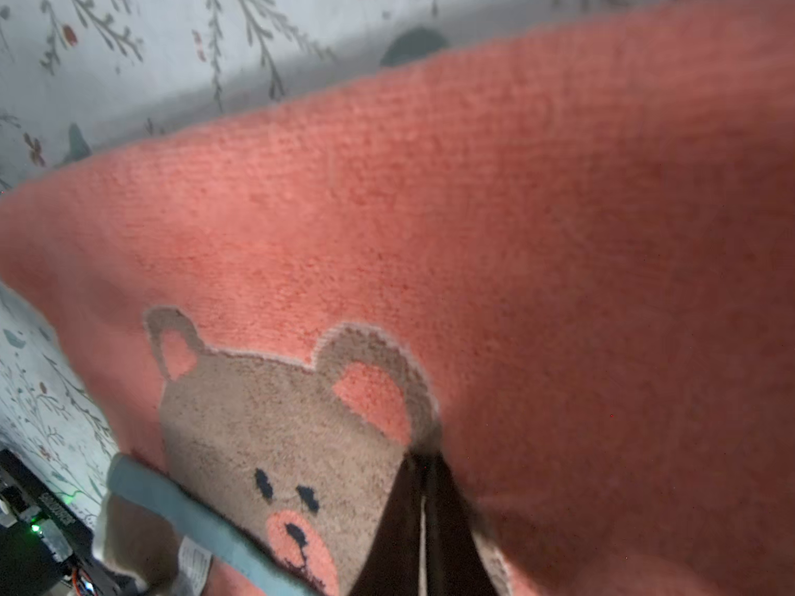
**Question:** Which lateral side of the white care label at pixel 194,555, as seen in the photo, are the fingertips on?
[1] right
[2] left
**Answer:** [1] right

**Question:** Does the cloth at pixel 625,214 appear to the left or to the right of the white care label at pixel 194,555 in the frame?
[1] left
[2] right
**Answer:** [2] right

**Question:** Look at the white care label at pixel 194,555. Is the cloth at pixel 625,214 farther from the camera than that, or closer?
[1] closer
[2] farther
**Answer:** [1] closer

